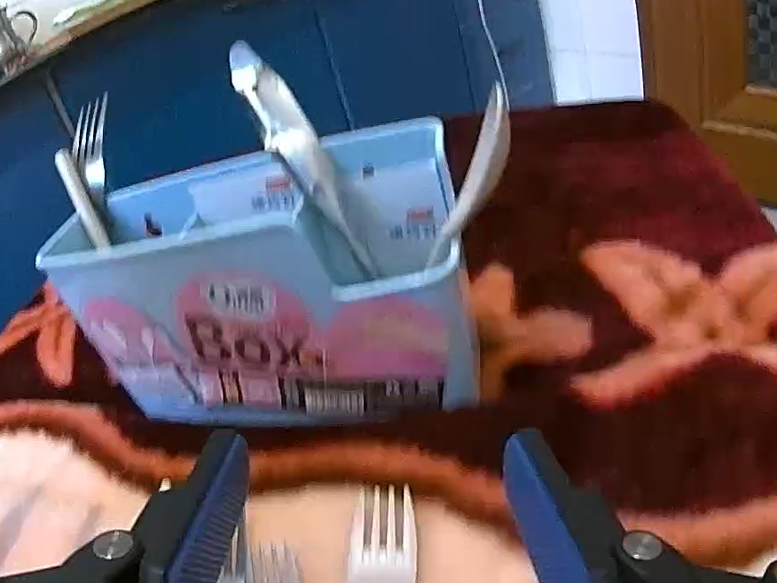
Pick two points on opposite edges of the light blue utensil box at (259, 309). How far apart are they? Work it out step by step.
Actual size ~ 12.5 cm
Endpoints: (232, 159), (281, 424)
Size in the image = sqrt((281 - 232)**2 + (424 - 159)**2) = 269 px
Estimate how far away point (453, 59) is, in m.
1.132
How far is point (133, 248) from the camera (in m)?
0.196
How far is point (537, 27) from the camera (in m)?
1.321
